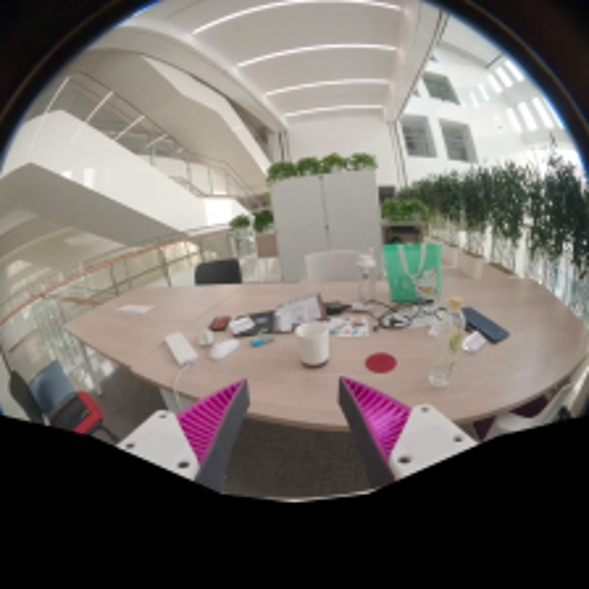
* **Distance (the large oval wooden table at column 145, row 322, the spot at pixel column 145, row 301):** 497 mm
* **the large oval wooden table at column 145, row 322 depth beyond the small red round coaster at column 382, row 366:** 501 mm
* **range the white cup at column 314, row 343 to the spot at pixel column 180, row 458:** 532 mm
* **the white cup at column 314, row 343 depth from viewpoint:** 581 mm
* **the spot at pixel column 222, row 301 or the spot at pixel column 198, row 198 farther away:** the spot at pixel column 198, row 198
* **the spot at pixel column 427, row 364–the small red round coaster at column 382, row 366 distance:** 131 mm
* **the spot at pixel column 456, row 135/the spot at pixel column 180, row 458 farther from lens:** the spot at pixel column 456, row 135
